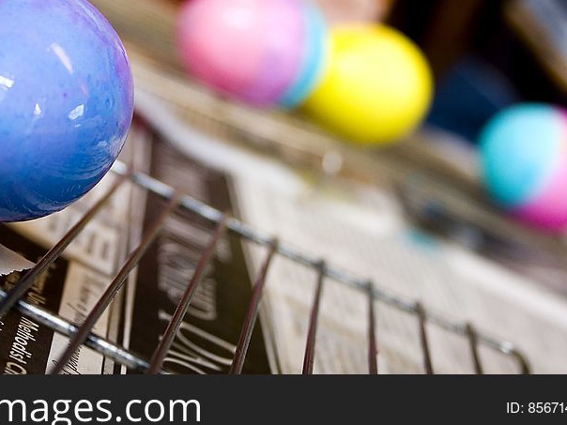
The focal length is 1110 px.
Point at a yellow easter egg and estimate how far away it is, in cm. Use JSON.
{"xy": [372, 85], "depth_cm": 35.6}
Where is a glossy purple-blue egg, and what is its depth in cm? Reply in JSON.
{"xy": [9, 98], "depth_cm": 20.9}
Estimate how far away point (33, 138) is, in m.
0.211
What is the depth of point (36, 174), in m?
0.214
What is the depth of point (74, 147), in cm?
21.4
